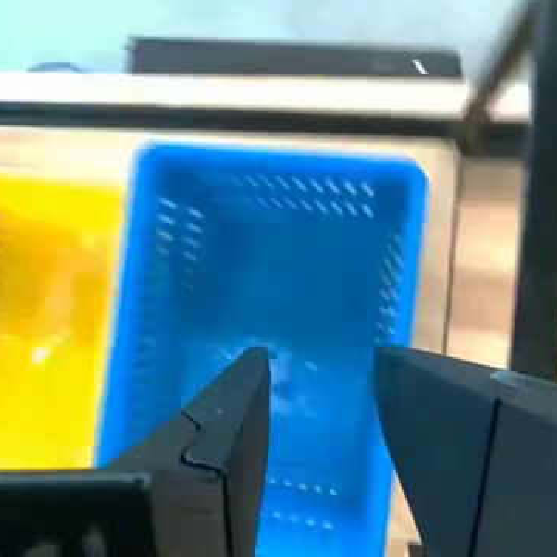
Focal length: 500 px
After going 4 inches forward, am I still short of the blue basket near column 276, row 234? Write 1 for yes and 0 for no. 1
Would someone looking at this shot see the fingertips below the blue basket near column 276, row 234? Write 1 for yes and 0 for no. 1
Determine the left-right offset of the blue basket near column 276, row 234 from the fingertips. left 1.1 centimeters
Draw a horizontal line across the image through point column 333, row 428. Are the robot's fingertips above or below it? above
